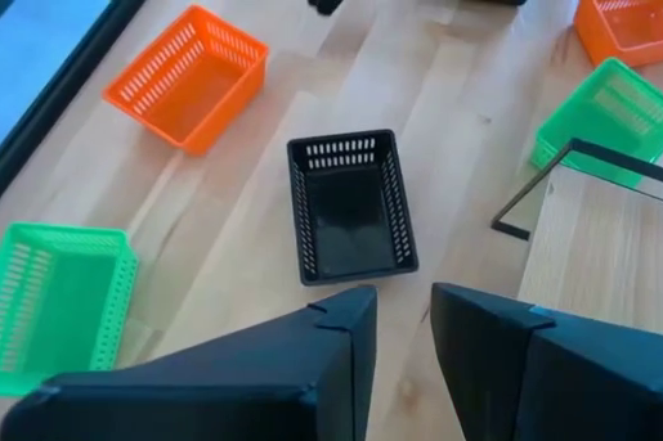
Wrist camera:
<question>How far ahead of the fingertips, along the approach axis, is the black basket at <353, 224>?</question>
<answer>0.352 meters</answer>
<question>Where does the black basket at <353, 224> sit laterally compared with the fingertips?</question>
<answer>0.020 meters left</answer>
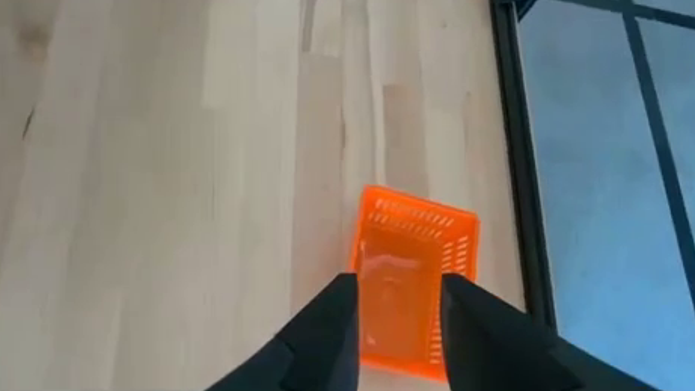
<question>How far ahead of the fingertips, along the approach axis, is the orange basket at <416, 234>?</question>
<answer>0.352 meters</answer>
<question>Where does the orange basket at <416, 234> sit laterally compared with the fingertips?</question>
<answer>0.061 meters right</answer>
